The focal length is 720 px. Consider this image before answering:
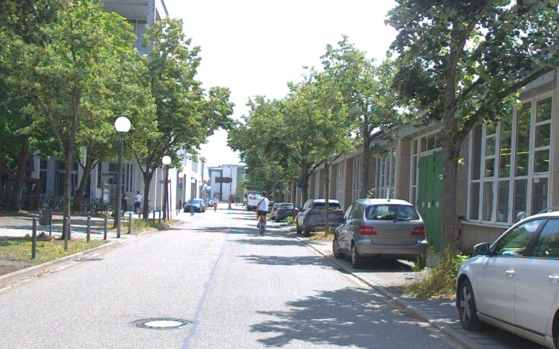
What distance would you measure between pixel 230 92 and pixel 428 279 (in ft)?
95.9

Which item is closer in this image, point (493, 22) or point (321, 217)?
point (493, 22)

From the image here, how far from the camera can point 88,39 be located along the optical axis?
2031cm

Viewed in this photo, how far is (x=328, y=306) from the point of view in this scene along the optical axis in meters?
10.4

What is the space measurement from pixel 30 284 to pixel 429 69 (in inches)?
332

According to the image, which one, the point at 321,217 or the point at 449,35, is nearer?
the point at 449,35

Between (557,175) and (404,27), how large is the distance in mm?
4511

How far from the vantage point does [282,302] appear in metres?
10.7

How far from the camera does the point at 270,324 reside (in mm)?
8837

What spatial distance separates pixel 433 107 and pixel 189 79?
28.5 metres

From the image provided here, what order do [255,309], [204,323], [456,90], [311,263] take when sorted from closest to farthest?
[204,323] → [255,309] → [456,90] → [311,263]

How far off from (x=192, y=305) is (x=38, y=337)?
2.90 meters

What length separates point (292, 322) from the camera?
9005 mm

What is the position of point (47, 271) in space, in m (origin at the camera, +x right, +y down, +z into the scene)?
(-4.51, 1.80, 13.87)

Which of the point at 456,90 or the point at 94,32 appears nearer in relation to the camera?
the point at 456,90

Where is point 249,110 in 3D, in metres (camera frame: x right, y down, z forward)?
(-1.58, -3.20, 37.74)

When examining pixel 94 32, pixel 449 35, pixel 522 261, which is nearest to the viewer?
pixel 522 261

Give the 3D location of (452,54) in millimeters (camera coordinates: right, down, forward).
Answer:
(3072, -2031, 12867)

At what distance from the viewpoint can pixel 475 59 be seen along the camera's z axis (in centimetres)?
1259

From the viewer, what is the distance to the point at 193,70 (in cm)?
3989

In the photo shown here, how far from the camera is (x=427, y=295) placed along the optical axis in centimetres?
1166

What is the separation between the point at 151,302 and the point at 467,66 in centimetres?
691

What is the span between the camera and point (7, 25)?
14.3 meters
